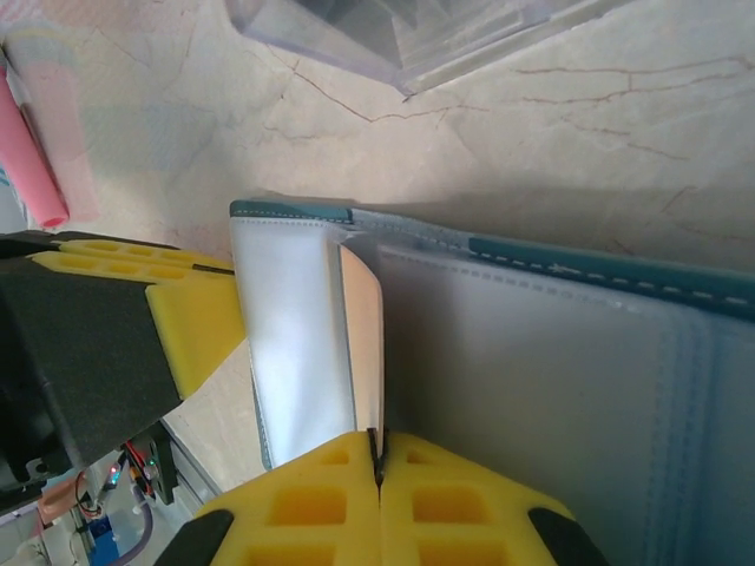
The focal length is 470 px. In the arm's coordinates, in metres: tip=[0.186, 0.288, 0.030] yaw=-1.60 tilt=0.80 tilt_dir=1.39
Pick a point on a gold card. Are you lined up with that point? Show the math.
Gold card: at (363, 342)
Where the gripper would land if it went straight down: (438, 419)
Gap right in the image ≈ -0.019 m
Gap up in the image ≈ 0.013 m
Image right, in the arm's axes = (cos(yaw), sin(yaw)) = (cos(-1.60), sin(-1.60)) = (-0.029, -1.000)
Image up, in the arm's axes = (-sin(yaw), cos(yaw)) = (1.000, -0.029)
Move = gap right · image right + gap up · image up = -0.019 · (-0.029, -1.000) + 0.013 · (1.000, -0.029) = (0.014, 0.019) m
Target = tip + move = (0.186, 0.288) + (0.014, 0.019) = (0.200, 0.307) m
Length of the move = √(0.014² + 0.019²) = 0.024 m
Lined up (within 0.02 m)? 0.024 ≥ 0.02, so no
